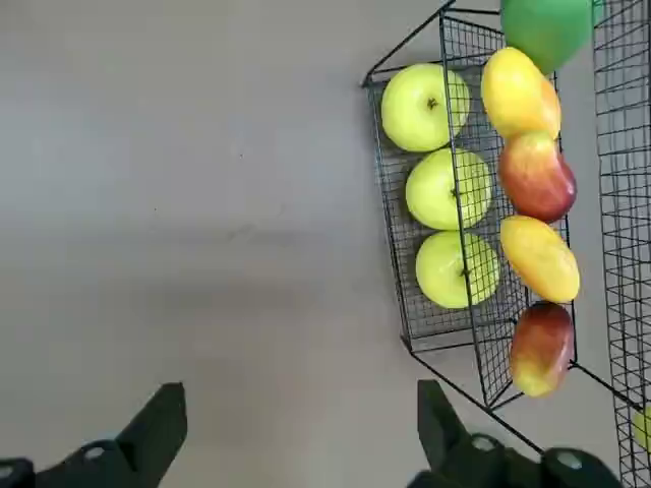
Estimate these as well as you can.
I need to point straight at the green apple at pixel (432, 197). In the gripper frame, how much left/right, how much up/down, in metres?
0.142 metres right and 0.075 metres up.
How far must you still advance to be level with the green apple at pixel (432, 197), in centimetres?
About 35.7 centimetres.
